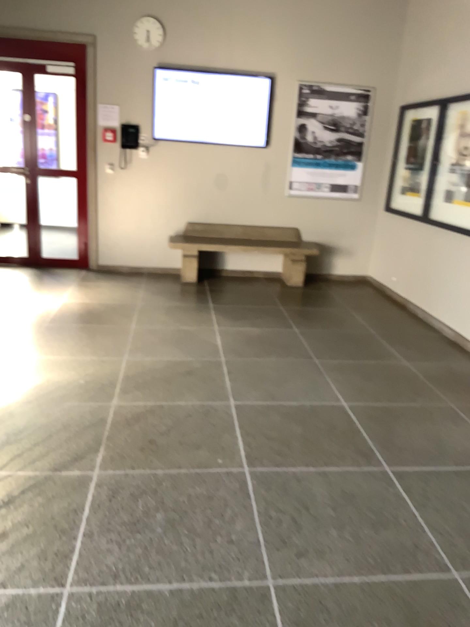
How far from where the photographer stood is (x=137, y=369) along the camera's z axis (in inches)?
138

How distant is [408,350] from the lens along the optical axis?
4.23m

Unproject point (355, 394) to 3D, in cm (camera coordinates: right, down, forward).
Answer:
(76, 53, 336)

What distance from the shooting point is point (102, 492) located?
2.26 m

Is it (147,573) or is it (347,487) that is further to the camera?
(347,487)

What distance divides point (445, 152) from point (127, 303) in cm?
321

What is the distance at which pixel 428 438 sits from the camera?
2.88 meters

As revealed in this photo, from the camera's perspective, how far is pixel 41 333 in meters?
4.00

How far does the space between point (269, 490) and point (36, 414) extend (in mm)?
1357

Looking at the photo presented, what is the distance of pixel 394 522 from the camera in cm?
219

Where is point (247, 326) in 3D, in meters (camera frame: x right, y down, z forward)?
(0.10, 0.12, 4.52)

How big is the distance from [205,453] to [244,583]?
83 centimetres

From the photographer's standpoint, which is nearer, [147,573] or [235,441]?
[147,573]

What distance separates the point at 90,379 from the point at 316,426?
1.42 m

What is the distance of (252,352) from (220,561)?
2.11 metres

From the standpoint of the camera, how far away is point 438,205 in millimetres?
4812

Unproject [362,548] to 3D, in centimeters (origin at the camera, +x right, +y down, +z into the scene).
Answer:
(49, 91, 203)

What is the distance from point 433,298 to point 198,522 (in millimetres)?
3510

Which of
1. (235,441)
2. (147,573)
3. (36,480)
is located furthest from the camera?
(235,441)

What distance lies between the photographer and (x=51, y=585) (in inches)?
69.9

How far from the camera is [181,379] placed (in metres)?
3.40

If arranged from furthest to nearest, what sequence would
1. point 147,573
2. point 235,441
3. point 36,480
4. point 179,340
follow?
1. point 179,340
2. point 235,441
3. point 36,480
4. point 147,573

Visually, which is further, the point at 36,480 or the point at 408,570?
the point at 36,480
